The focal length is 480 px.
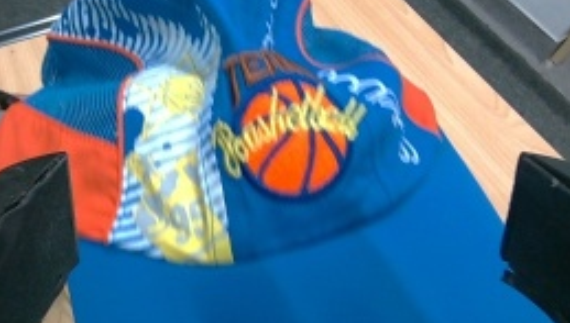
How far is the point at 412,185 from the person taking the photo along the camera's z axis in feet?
0.529

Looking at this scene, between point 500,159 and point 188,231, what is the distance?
41.3cm

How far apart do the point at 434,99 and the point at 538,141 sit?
10.9 cm

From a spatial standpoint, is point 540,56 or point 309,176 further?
point 540,56

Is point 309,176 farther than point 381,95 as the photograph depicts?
No

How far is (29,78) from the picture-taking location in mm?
445

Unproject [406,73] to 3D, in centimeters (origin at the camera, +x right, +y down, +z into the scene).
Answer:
(13.0, -9.5, 52.3)

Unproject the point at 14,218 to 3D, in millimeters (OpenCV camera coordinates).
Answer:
(-39, 8, 67)

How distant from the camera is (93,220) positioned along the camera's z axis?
0.158 metres

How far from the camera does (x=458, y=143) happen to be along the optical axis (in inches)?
18.98

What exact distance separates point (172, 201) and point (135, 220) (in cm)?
1.6

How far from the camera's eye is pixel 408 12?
58.0 cm

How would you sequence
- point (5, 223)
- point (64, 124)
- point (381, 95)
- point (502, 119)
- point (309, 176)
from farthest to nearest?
point (502, 119) → point (64, 124) → point (381, 95) → point (309, 176) → point (5, 223)

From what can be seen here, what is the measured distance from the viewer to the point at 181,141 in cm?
14.7

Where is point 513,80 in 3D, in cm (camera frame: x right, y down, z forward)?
(67.2, -24.1, 145.2)

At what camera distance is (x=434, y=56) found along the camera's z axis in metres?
0.546

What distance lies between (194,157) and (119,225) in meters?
0.035

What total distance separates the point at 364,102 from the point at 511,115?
425 mm

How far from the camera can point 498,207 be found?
1.471ft

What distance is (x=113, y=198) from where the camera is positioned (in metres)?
0.155

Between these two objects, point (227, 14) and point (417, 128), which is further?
point (417, 128)

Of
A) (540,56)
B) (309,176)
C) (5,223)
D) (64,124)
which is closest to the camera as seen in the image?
(5,223)

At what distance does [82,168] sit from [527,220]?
0.138 metres
